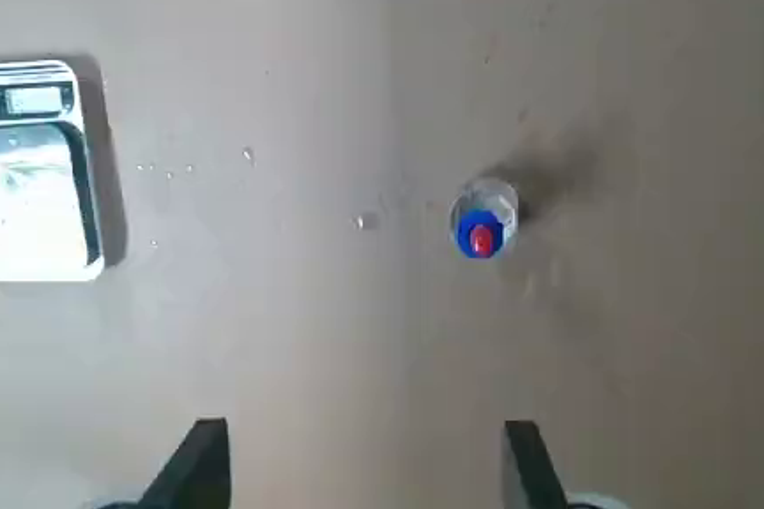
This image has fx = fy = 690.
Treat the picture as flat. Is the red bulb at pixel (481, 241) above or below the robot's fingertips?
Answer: The red bulb at pixel (481, 241) appears above the robot's fingertips in the picture.
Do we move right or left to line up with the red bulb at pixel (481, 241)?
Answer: To reach the red bulb at pixel (481, 241), the hand has to go right.
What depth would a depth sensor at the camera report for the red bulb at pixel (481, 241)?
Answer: From where the picture was taken, the red bulb at pixel (481, 241) is about 49.5 centimeters away.
